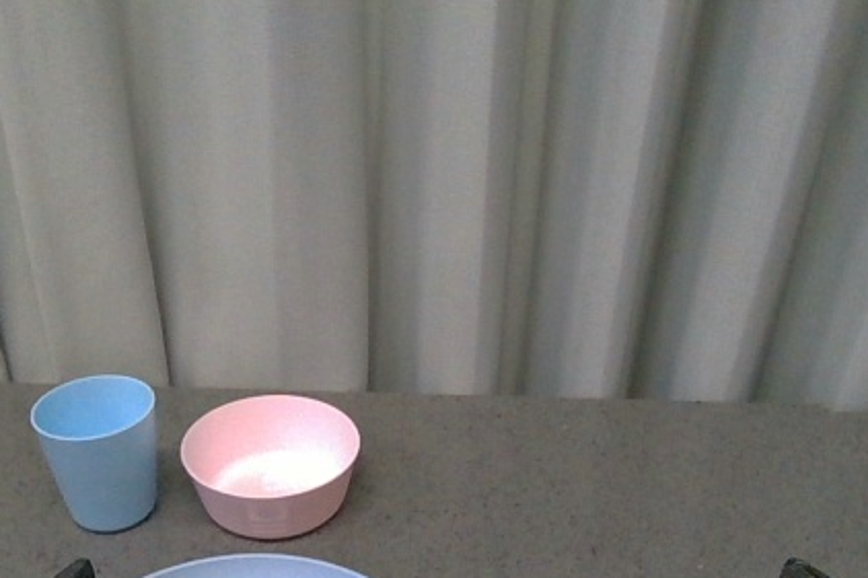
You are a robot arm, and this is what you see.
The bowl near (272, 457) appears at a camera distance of 23.5 inches.
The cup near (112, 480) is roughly 2.6 inches across.
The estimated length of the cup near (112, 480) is 4.0 inches.
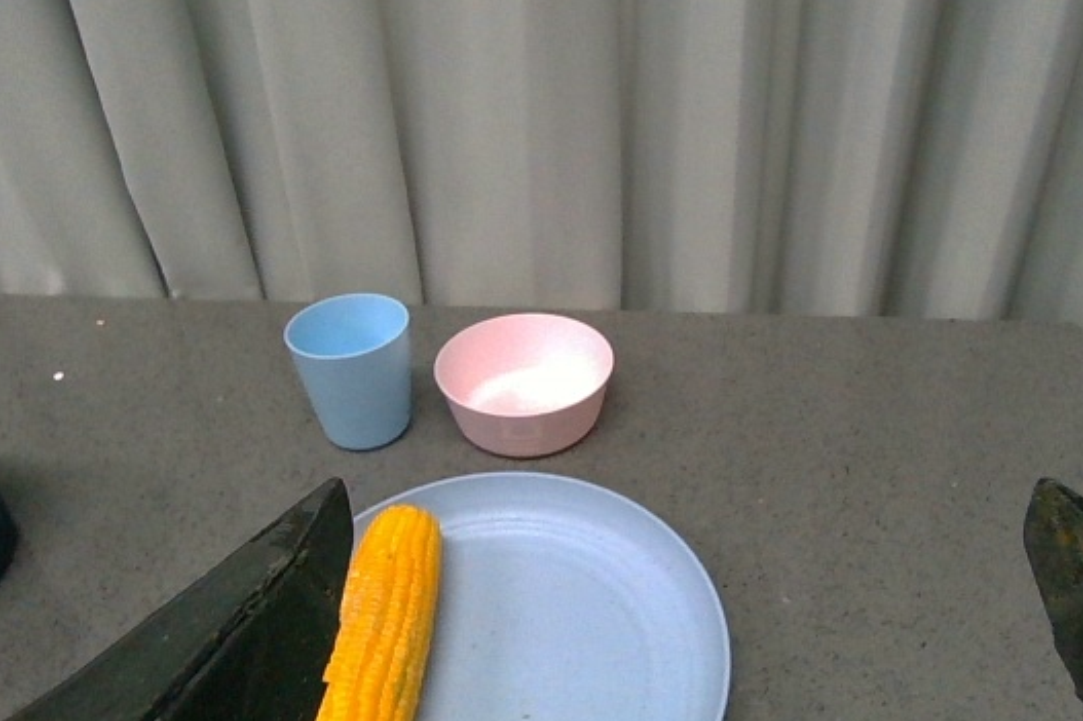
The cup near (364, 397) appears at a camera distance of 20.1 inches.
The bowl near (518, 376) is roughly 4.4 inches across.
